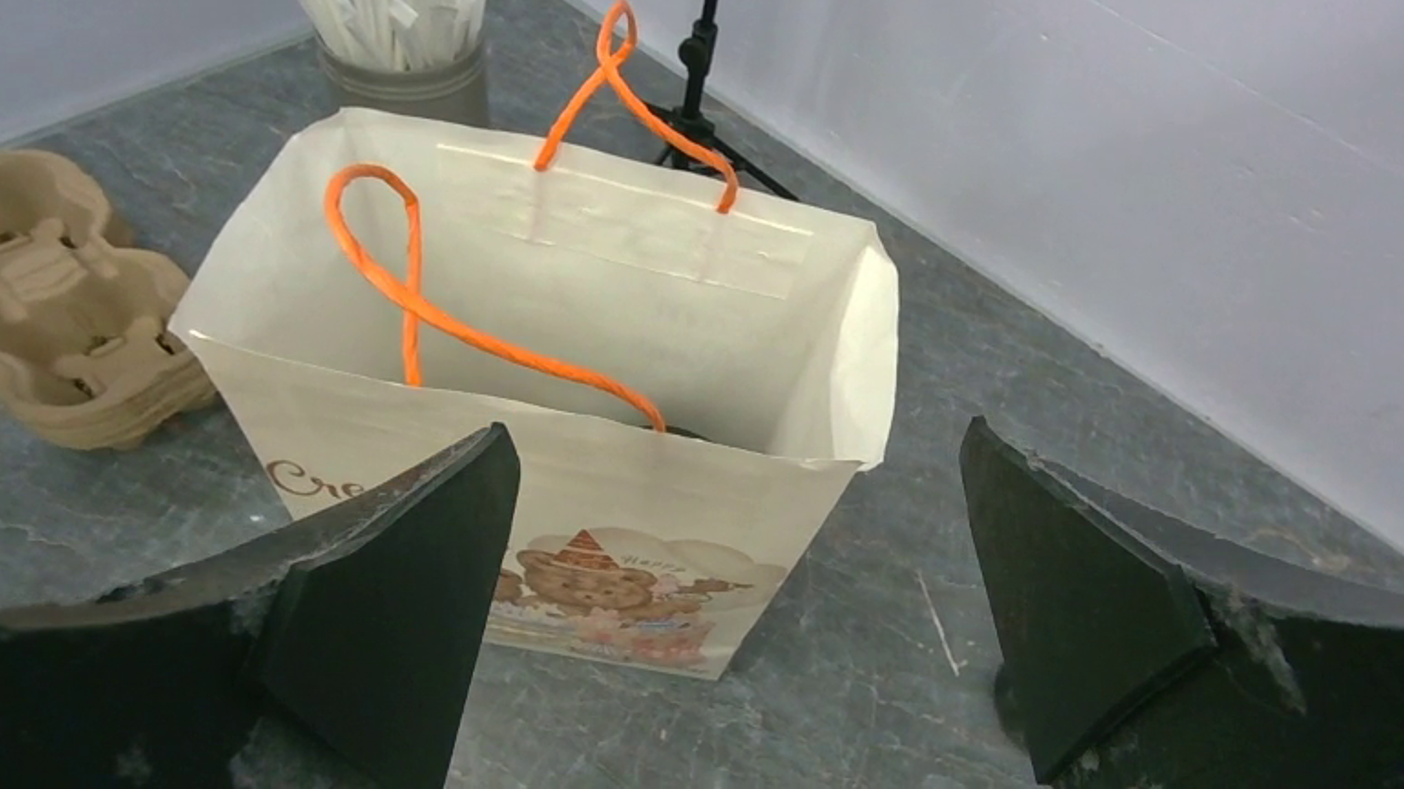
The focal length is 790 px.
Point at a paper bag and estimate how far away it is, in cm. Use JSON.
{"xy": [667, 282], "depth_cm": 35.2}
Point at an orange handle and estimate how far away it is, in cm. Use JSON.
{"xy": [419, 309], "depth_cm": 18.9}
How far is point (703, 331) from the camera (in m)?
0.376
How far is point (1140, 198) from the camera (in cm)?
62.4
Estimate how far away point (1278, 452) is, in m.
0.660
